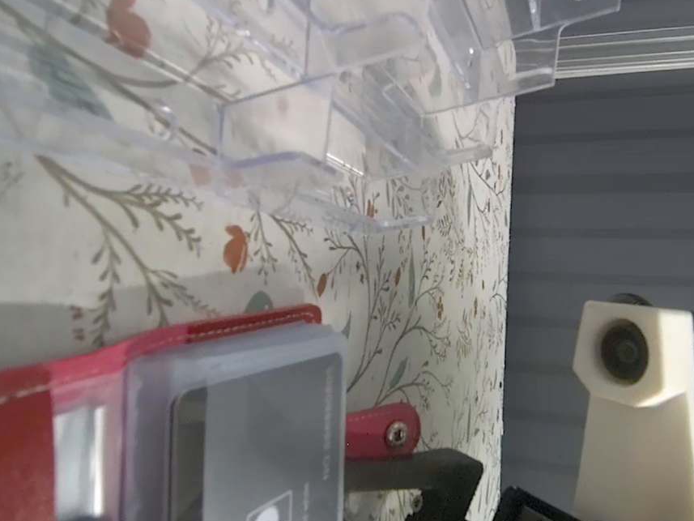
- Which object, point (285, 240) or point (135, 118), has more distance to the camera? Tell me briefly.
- Point (285, 240), I'd say.
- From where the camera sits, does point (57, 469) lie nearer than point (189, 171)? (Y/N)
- Y
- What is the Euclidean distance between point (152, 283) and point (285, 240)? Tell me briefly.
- Estimated: 5.6 cm.
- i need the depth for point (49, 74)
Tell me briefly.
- I'd estimate 9.5 cm.
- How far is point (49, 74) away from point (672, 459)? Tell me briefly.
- My estimate is 18.9 cm.
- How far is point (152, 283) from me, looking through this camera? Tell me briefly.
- Close to 11.9 cm.
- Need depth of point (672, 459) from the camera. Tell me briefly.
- That's 16.5 cm.
